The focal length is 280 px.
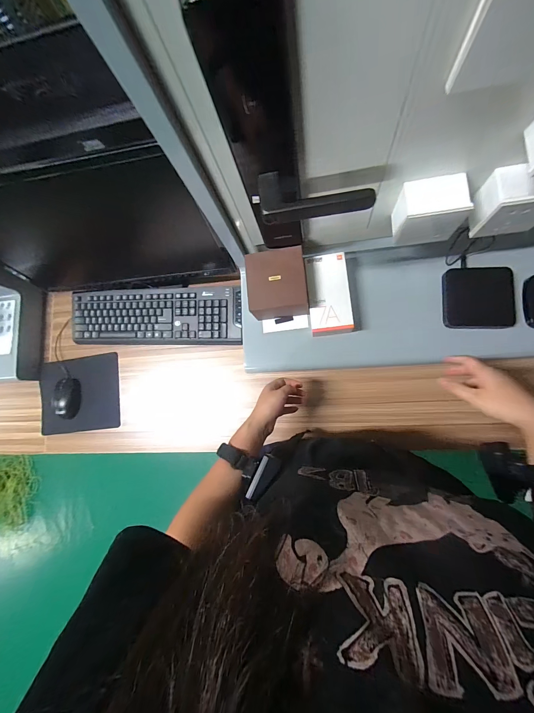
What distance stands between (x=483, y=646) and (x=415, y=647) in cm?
3.6

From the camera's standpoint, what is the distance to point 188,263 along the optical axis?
3.282 feet

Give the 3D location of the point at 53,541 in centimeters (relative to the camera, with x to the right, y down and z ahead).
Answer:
(-131.3, 113.7, 175.0)

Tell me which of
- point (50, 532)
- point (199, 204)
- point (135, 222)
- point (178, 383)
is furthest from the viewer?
point (50, 532)

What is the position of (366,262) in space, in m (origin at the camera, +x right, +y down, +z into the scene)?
(0.210, -0.197, 0.599)

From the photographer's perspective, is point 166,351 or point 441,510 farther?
point 166,351

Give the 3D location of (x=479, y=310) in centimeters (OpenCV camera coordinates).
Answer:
(42.4, -9.2, 56.7)

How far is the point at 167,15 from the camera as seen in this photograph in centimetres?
22.9

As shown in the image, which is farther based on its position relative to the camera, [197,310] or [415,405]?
[197,310]

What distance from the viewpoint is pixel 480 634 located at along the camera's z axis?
15.7 cm

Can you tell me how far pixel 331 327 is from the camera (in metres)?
0.561

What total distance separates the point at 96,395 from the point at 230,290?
0.463 m

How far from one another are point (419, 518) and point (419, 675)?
0.349 feet

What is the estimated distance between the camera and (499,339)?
60.6 centimetres

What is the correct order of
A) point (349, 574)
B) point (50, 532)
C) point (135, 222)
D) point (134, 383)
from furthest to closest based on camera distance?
point (50, 532) → point (134, 383) → point (135, 222) → point (349, 574)

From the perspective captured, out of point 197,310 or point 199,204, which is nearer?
point 199,204

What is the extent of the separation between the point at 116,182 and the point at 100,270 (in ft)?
0.800

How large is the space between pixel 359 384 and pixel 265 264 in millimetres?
346

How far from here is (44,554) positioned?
175.9cm

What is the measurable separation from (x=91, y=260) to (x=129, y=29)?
672 mm

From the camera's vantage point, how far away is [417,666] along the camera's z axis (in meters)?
0.148

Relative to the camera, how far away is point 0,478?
170.0 centimetres

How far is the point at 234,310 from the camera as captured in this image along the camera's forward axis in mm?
687
